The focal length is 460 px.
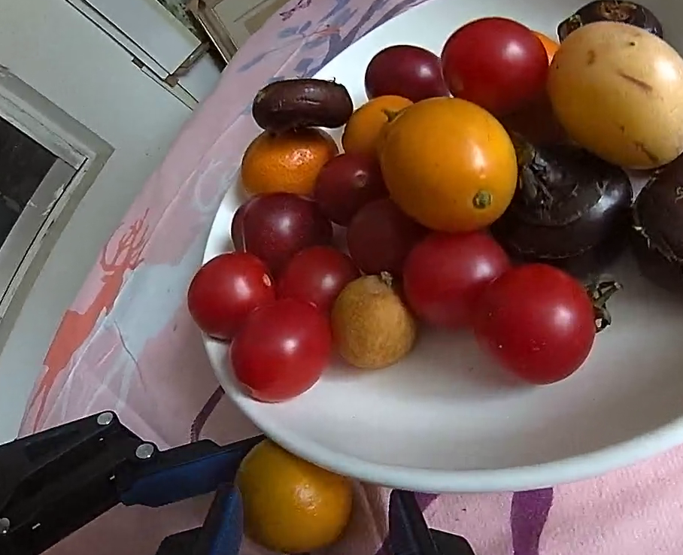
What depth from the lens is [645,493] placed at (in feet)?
0.28

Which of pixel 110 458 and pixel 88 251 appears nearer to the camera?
pixel 110 458

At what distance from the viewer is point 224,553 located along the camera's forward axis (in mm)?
84

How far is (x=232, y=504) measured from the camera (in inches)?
3.89

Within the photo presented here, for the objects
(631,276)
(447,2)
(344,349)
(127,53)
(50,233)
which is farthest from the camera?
(127,53)

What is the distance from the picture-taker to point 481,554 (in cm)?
10.2

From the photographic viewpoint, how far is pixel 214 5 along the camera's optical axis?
4.154 feet

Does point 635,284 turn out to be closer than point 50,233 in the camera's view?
Yes

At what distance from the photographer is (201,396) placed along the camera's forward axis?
20.9 centimetres

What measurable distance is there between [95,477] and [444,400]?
0.12 meters

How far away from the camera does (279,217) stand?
0.17 m

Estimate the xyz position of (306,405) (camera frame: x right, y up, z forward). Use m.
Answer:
(-0.011, -0.039, 0.137)

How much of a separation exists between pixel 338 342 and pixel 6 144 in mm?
1409

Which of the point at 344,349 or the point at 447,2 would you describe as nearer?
the point at 344,349

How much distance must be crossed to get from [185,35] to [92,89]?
0.39m

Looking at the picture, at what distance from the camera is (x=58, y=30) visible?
1055 millimetres

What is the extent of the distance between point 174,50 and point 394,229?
151.9cm

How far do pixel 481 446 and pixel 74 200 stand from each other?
134.9 centimetres

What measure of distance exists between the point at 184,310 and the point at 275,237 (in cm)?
11.7

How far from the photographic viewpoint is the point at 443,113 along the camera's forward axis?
112 mm

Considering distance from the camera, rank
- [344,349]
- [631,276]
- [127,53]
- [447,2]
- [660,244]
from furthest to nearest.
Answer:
[127,53], [447,2], [344,349], [631,276], [660,244]

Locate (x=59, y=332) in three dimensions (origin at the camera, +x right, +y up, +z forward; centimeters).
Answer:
(-26.2, -3.9, 37.3)

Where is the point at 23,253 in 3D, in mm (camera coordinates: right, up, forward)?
(-883, 115, 1089)
